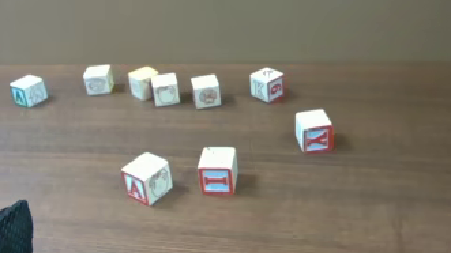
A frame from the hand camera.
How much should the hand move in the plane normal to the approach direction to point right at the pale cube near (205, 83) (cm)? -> left 5.0 centimeters; down 16.1 centimeters
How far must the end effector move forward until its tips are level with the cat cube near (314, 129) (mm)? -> about 287 millimeters
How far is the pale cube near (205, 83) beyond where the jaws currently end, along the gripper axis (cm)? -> about 39.2 centimeters
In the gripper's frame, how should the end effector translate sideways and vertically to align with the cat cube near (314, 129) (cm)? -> right 6.3 centimeters; down 15.7 centimeters
